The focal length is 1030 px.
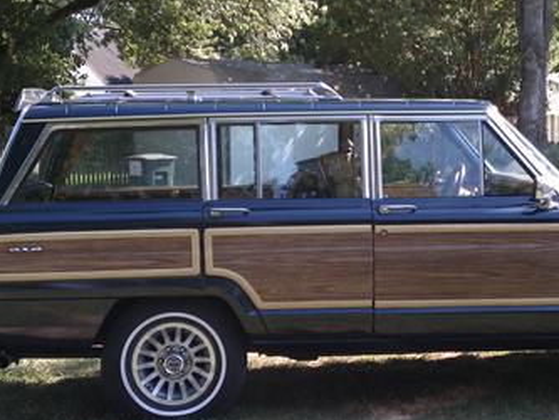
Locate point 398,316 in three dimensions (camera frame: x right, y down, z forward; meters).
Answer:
(0.72, 0.64, 6.19)

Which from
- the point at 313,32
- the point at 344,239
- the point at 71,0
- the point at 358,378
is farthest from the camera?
the point at 313,32

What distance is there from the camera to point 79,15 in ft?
78.2

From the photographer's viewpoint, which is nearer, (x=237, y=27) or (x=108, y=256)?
(x=108, y=256)

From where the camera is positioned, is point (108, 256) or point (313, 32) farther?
point (313, 32)

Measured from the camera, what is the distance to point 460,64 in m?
29.2

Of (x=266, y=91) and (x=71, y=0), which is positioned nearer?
(x=266, y=91)

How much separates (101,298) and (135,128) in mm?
1063

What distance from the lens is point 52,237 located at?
622cm

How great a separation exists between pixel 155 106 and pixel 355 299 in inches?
67.8

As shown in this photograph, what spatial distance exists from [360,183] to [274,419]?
154 cm

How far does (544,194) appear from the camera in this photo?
6206 millimetres

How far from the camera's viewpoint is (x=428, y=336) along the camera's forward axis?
20.6ft

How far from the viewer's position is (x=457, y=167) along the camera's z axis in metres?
6.36

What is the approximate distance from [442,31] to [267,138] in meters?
23.2

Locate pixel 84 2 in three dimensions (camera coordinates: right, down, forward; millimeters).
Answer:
(-4251, -4539, 23001)

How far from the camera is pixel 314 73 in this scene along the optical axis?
1153 inches

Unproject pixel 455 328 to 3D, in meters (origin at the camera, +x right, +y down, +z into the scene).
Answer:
(1.07, 0.72, 6.21)

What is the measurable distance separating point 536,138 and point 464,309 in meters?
10.8

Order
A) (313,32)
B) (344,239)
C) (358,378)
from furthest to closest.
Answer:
(313,32)
(358,378)
(344,239)

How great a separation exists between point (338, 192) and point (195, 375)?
1.42 meters

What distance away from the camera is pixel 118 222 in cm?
625

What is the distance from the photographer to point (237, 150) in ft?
21.1
